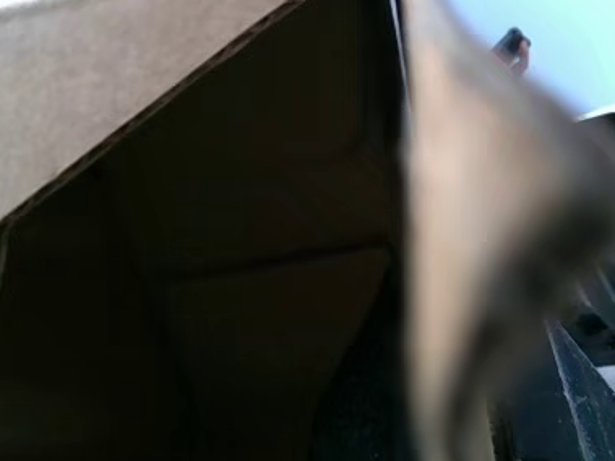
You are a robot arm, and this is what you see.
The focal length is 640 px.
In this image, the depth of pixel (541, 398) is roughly 6 centimeters.
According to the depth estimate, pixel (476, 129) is 7 centimeters from the camera.
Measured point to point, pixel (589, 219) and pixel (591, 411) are 2 centimeters apart.
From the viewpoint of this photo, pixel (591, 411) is 6 centimeters away.
